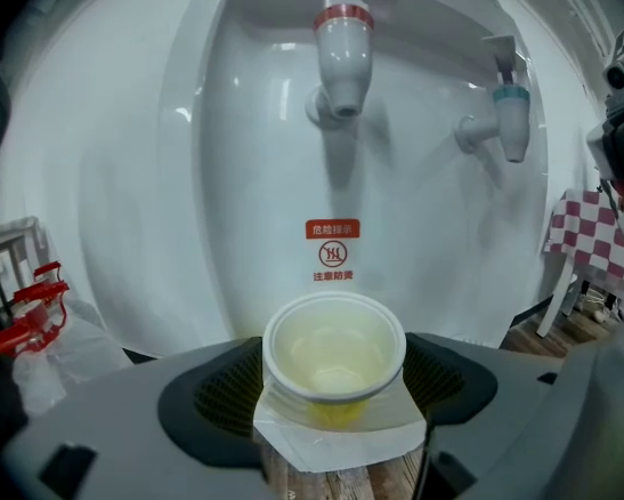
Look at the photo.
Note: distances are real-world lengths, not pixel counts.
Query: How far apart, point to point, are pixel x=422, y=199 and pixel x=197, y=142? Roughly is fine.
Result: 13 centimetres
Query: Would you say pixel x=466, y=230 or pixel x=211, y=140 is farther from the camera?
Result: pixel x=466, y=230
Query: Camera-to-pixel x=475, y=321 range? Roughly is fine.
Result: 12 centimetres
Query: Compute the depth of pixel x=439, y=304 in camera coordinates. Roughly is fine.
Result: 11 centimetres
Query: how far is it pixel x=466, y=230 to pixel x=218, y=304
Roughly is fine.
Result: 18 centimetres
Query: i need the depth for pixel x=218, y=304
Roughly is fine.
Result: 10 centimetres
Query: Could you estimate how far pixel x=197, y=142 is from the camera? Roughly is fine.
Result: 8 centimetres
